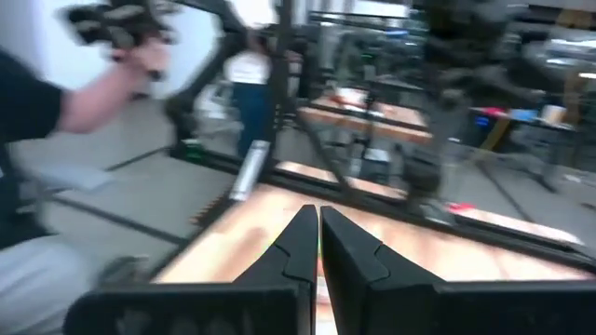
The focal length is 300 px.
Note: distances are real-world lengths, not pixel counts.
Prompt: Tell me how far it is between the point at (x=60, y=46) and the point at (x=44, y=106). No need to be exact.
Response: about 102 in

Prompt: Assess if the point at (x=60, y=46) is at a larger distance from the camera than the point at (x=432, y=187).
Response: yes

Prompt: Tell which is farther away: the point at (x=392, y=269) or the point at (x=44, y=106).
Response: the point at (x=44, y=106)

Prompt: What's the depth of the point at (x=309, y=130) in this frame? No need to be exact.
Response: about 27 in

